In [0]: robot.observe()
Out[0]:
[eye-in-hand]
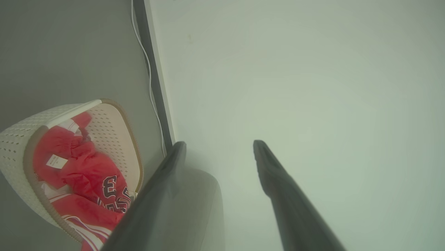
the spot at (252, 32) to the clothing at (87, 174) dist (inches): 26.1
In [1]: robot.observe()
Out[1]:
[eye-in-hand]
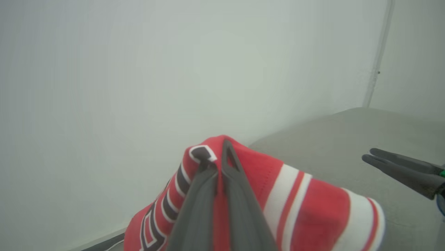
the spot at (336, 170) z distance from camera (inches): 18.5
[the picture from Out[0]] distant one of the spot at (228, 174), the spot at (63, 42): spot at (228, 174)
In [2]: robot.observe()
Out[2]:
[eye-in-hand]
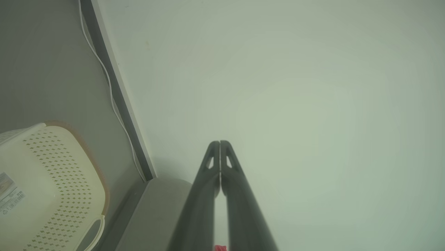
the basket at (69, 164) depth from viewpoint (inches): 16.0
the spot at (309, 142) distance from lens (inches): 30.7
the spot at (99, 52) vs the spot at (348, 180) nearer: spot at (99, 52)
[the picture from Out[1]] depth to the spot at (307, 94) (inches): 38.9
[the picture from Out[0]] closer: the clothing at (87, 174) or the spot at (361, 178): clothing at (87, 174)
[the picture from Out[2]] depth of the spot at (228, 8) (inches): 21.2
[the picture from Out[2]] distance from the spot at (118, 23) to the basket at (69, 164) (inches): 19.5
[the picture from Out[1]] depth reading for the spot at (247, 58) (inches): 26.7
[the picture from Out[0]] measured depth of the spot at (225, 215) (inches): 45.0
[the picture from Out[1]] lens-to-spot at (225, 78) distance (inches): 25.8
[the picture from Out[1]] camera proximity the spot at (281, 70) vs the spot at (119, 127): spot at (119, 127)
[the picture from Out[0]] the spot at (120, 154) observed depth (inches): 18.8
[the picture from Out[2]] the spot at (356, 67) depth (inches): 24.0
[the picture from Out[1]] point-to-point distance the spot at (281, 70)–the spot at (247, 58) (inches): 8.7
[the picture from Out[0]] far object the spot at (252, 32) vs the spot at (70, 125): spot at (252, 32)
